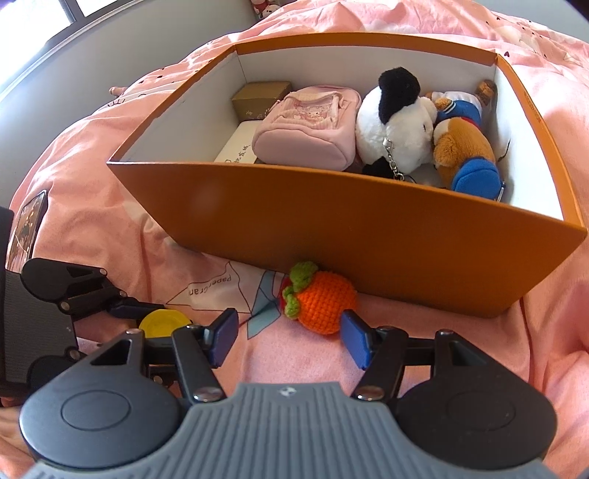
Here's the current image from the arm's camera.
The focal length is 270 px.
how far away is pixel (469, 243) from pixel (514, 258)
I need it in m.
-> 0.026 m
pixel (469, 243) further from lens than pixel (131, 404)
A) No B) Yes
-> B) Yes
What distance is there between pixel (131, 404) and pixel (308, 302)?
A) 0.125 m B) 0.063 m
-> A) 0.125 m
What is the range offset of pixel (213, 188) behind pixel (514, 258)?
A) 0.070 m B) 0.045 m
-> B) 0.045 m
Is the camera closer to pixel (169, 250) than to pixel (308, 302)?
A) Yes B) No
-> B) No
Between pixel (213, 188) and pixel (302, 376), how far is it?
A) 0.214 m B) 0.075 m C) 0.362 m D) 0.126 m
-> D) 0.126 m
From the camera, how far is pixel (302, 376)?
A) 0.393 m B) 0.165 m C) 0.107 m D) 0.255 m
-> B) 0.165 m
